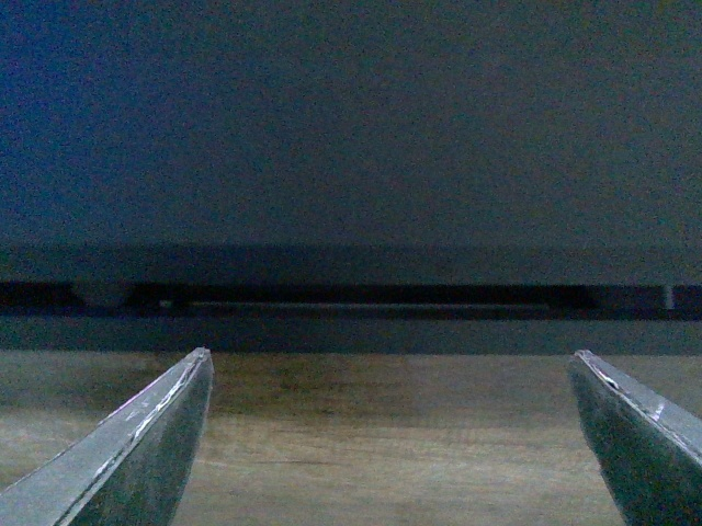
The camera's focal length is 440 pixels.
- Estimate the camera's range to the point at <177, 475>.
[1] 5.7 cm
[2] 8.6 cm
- 2
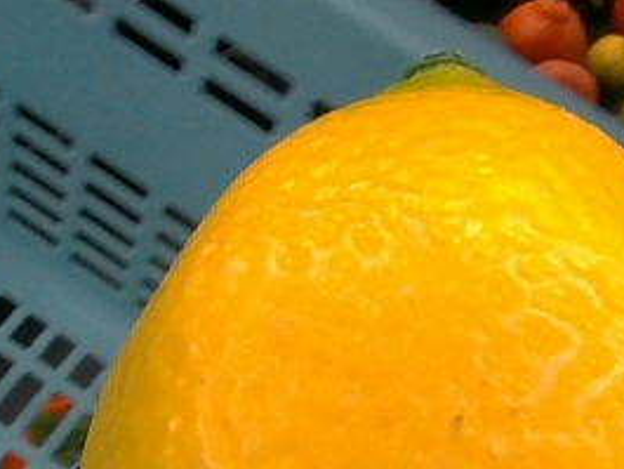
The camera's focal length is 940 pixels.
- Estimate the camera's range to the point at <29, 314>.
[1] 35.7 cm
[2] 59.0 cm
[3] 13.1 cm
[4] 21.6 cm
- 1
